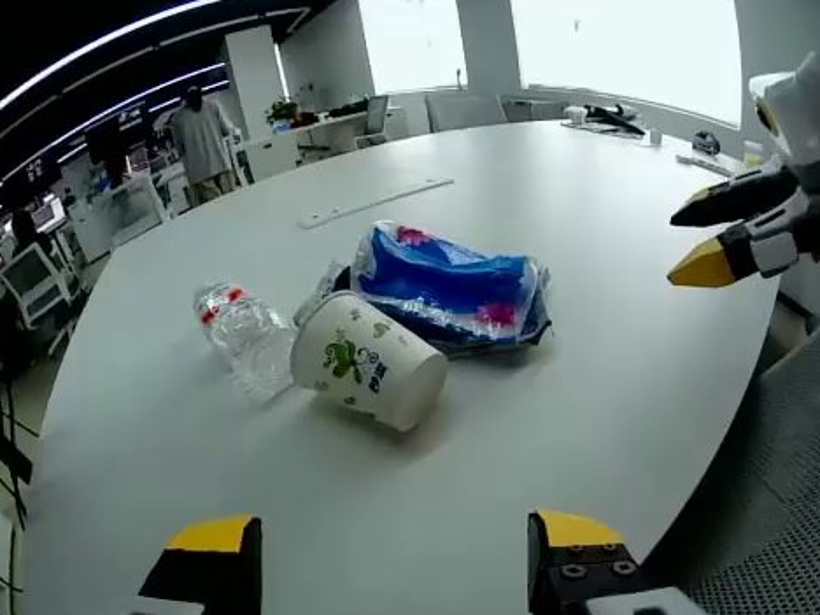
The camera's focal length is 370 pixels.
Quick check: width of the white paper cup located at (358, 358)?
a) 10.7 cm
b) 5.8 cm
b) 5.8 cm
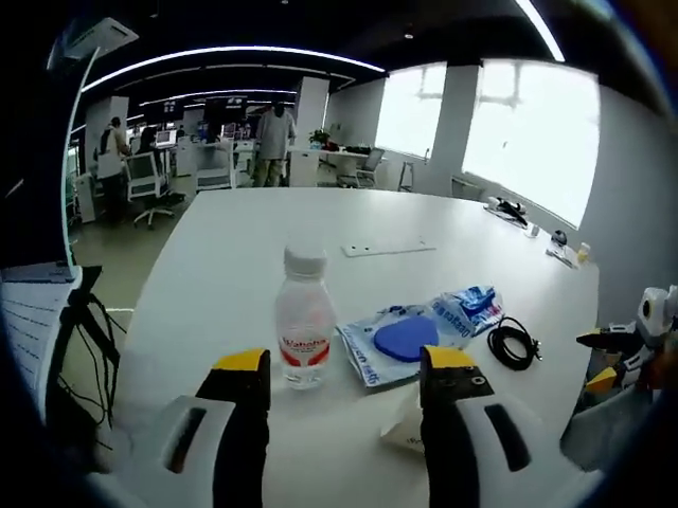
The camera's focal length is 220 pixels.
Quick check: width of the bottle located at (304, 311)?
a) 4.7 cm
b) 1.8 cm
c) 7.7 cm
d) 2.9 cm
a) 4.7 cm
